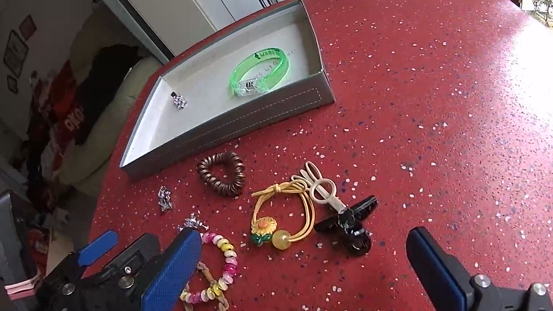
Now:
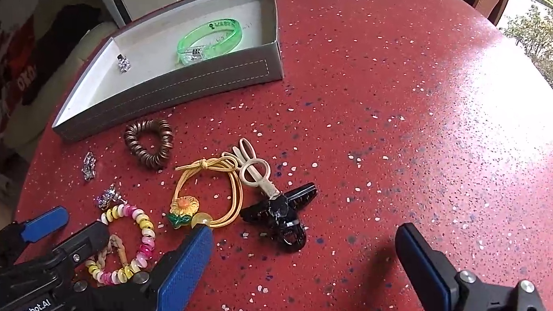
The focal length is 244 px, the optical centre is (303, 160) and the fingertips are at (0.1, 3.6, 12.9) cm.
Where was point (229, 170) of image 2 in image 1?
[300, 191]
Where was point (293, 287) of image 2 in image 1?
[362, 285]
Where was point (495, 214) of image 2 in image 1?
[535, 204]
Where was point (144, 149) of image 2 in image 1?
[219, 180]
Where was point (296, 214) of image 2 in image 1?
[362, 224]
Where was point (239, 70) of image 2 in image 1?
[294, 100]
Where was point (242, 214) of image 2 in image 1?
[316, 228]
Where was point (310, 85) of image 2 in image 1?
[359, 104]
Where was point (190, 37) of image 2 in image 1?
[240, 70]
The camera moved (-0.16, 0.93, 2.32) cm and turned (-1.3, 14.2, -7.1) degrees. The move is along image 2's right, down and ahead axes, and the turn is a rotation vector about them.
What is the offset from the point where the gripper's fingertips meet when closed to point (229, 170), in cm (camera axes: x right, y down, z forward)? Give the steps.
Match in image 1: (300, 191)
Lens distortion: small
Without the rotation = (300, 191) rotated by (1.3, -14.2, 7.1) degrees = (235, 182)
Parallax in y = 182 - 170 = 12 px
Pixels from centre = 182 - 160 = 22 px
Depth = (focal length × move down - pixels from centre × move ahead) / parallax = (244 × 0.93 - 22 × 2.32) / 12 = (226.92 - 51.04) / 12 = 175.88 / 12 = 14.7 cm
Right of the camera = (x - centre x) × depth / focal length = (229 - 303) × 14.7 / 244 = -4.5 cm
Down from the camera = (y - centre y) × depth / focal length = (170 - 160) × 14.7 / 244 = 0.6 cm
Offset = (right, down, depth) - fingertips = (-4.5, 0.6, 14.7) - (0.1, 3.6, 12.9) = (-4.6, -3.0, 1.8) cm
Between the fingers? no
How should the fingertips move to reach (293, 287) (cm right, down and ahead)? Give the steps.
Match in image 1: (362, 285)
Lens distortion: too large to triangulate
Depth by eye ≈ 11.3 cm
Right of the camera ≈ -0.5 cm
Down from the camera ≈ 6.5 cm
Offset = (right, down, depth) - fingertips = (-0.5, 6.5, 11.3) - (0.1, 3.6, 12.9) = (-0.6, 2.9, -1.6) cm
Between the fingers? no
